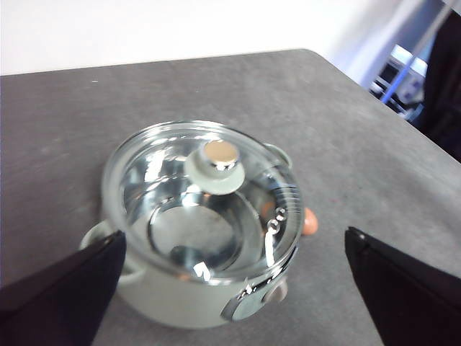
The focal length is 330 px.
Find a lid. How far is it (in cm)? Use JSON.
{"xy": [204, 201], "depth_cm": 51.4}
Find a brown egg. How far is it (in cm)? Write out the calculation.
Location: (311, 223)
Endpoints: (309, 234), (312, 211)
Size in the image = sqrt((312 - 309)**2 + (234 - 211)**2) = 23 px
Actual size ~ 3.9 cm
Depth = focal length * actual size / size in the image = 330 * 3.9 / 23 = 56.0 cm
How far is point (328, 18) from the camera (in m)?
1.136
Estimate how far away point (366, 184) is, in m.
0.694
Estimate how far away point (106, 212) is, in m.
0.336
